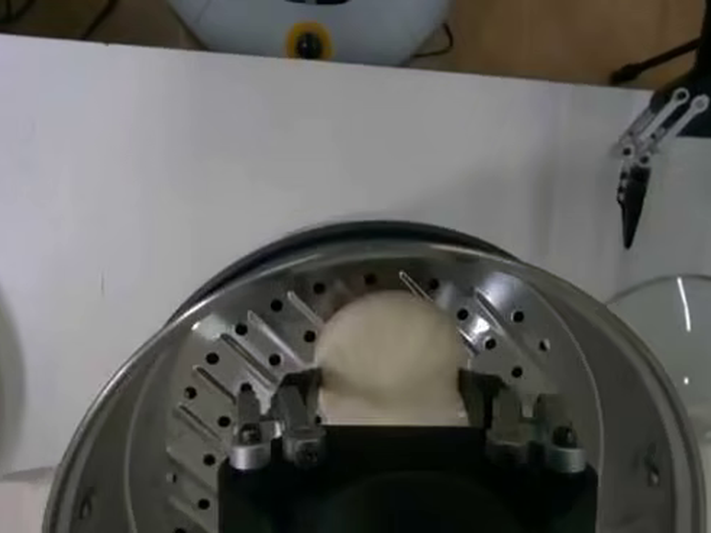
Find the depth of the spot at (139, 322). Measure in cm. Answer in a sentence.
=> That's 39.8 cm.
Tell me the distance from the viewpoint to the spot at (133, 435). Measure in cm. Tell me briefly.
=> 25.0 cm.
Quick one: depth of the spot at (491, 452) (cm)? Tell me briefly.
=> Looks like 14.8 cm.
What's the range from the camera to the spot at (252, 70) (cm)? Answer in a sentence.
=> It's about 38.4 cm away.
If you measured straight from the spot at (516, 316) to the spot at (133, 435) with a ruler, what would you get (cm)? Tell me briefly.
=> 21.9 cm or so.
